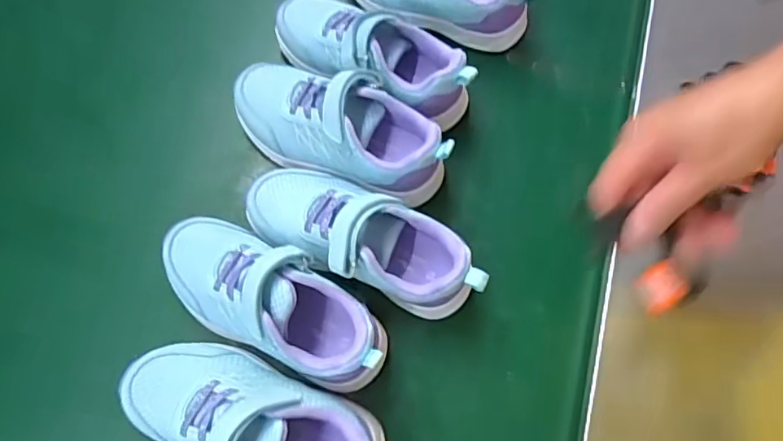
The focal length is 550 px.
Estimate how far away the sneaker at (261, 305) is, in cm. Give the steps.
Opposite edges: (162, 241), (387, 355)
True size across the line of sight ≈ 18.6 cm
Size in the image = √((387 − 162)² + (355 − 241)²) = 252 px
Depth = focal length × true size ÷ size in the image = 550 × 18.6 ÷ 252 = 40.6 cm
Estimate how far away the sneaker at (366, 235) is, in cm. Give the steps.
Opposite edges: (255, 181), (482, 292)
True size across the line of sight ≈ 19.3 cm
Size in the image = √((482 − 255)² + (292 − 181)²) = 253 px
Depth = focal length × true size ÷ size in the image = 550 × 19.3 ÷ 253 = 42.0 cm
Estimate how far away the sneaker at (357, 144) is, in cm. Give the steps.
Opposite edges: (234, 87), (449, 156)
True size across the line of sight ≈ 18.9 cm
Size in the image = √((449 − 234)² + (156 − 87)²) = 226 px
Depth = focal length × true size ÷ size in the image = 550 × 18.9 ÷ 226 = 46.0 cm
